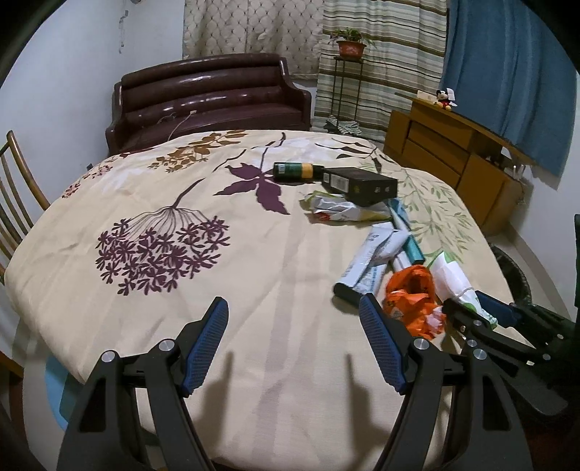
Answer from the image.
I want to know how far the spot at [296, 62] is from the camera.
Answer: approximately 195.1 centimeters
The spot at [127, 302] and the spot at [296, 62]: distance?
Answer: approximately 282.1 centimeters
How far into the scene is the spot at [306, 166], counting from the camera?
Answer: approximately 28.2 centimeters
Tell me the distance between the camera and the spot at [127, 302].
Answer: approximately 14.5 centimeters
